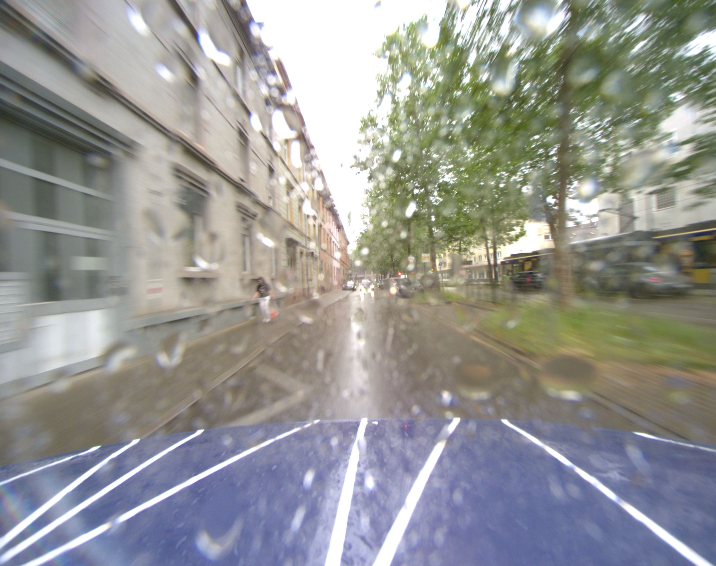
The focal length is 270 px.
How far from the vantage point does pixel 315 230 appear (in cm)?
2520

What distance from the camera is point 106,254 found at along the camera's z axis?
4836 mm

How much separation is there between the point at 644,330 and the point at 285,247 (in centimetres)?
1410

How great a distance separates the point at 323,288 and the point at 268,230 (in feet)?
47.9

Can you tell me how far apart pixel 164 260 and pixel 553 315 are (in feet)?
26.9

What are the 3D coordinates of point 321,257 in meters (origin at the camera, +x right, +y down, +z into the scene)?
(-3.57, -2.51, 26.80)

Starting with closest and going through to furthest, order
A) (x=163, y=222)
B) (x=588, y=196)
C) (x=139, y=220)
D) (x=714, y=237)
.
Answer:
(x=139, y=220) < (x=163, y=222) < (x=714, y=237) < (x=588, y=196)

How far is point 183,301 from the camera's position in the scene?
653 centimetres

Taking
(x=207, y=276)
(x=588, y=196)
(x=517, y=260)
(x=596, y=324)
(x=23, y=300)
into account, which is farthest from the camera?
(x=517, y=260)

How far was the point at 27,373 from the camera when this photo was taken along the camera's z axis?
372 centimetres

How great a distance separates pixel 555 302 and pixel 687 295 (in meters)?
10.3

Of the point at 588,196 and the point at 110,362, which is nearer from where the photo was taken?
the point at 110,362

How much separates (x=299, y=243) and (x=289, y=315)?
595cm

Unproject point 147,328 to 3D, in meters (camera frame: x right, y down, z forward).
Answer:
(-3.99, 0.85, 5.31)

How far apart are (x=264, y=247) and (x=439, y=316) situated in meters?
7.84

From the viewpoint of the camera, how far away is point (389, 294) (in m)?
26.3

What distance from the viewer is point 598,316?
507 cm

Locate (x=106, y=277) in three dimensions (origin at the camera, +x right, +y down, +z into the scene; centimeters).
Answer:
(-433, -9, 484)

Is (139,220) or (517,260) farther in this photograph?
(517,260)

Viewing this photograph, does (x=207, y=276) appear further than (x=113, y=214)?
Yes

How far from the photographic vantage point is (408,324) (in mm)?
9236

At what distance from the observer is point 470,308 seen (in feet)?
36.6

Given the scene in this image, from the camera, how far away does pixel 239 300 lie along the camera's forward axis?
9.34m
